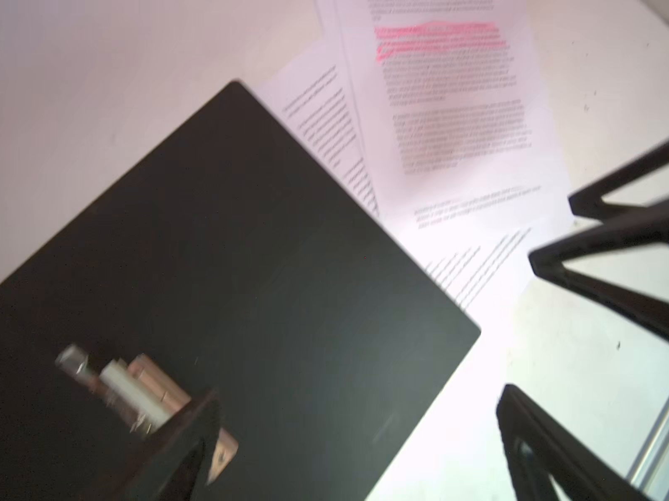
Q: distance between the point at (85, 388) and the white paper sheets at (451, 130)?
A. 0.364m B. 0.220m C. 0.998m D. 0.603m
-> A
How far does the white paper sheets at (451, 130) lie from the point of view of this shot?
A. 0.269m B. 0.806m C. 0.465m
-> A
I'd like the distance from the camera to the point at (209, 320).
A. 0.078m B. 0.399m C. 0.232m D. 0.135m
-> C
If I drew a straight line from the point at (328, 322) to the point at (199, 391), how long would it be?
A. 0.174m B. 0.110m
-> B
Can you tell how far the point at (85, 388) is from the camera?
A. 0.219m B. 0.364m C. 0.606m
-> A
what depth is the point at (414, 292) at
A. 0.250m B. 0.597m C. 0.386m
-> A
Can you estimate how far the point at (414, 292) is from the point at (286, 120)?
A. 0.321m B. 0.106m C. 0.558m D. 0.184m
-> D
